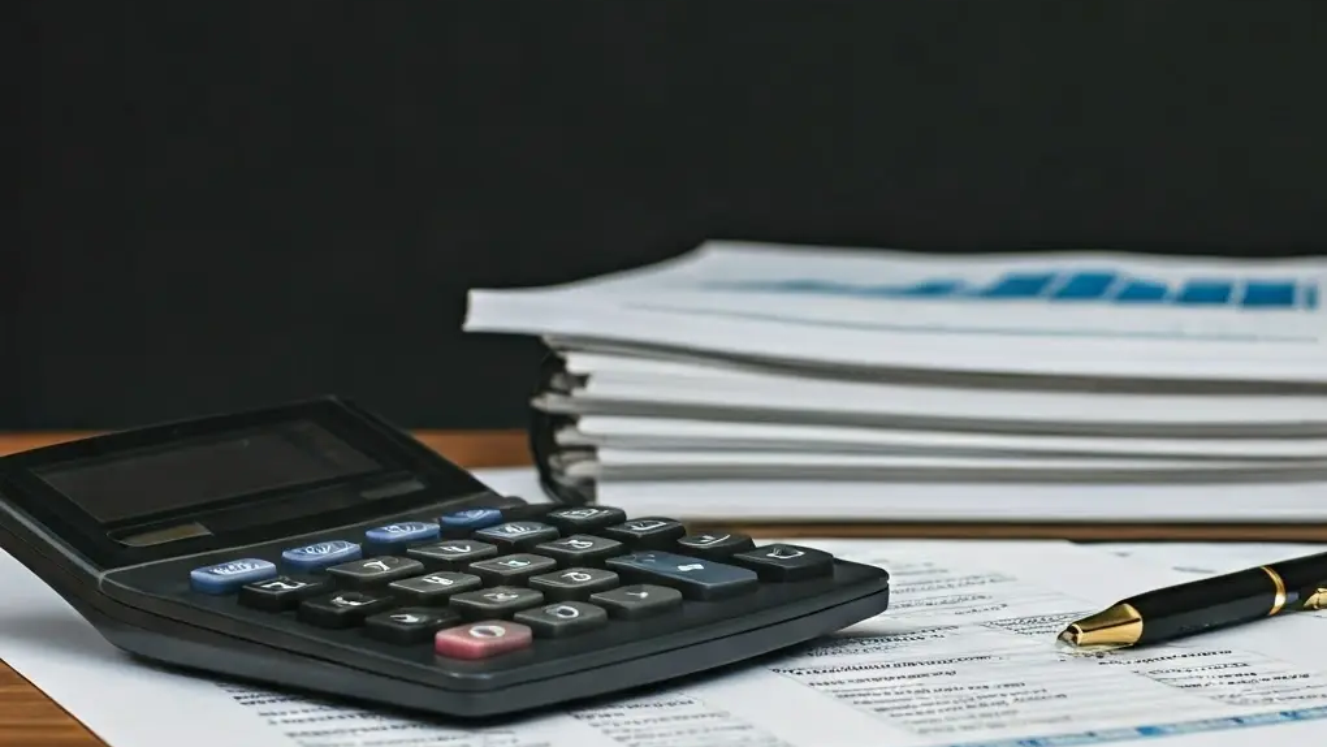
**Question:** Find the distance between the pen at [1250, 595] and the stack of documents at [998, 393]. Roughly is fine.
**Answer:** 162 millimeters.

**Question:** Find the distance between the calculator keypad at [509, 578] and the white paper at [998, 329]. Roughly is fine.
**Answer:** 248 millimeters.

**Question:** Find the distance between point [629, 414] and point [912, 465]. Roughly is fine.
**Answer:** 84 millimeters.

**Question:** Find the distance between point [350, 669] and point [622, 398]. Roughly is fine.
**Answer:** 237 millimeters.

**Question:** Which has more distance from the camera: the stack of documents at [998, 393] or the pen at [1250, 595]?
**Answer:** The stack of documents.

**Question:** Depth order question: does the calculator keypad at [509, 578] come after the white paper at [998, 329] going away from the camera?
**Answer:** No.

**Question:** Would point [350, 669] be more than 880 millimeters from the camera in this shot?
**Answer:** No.

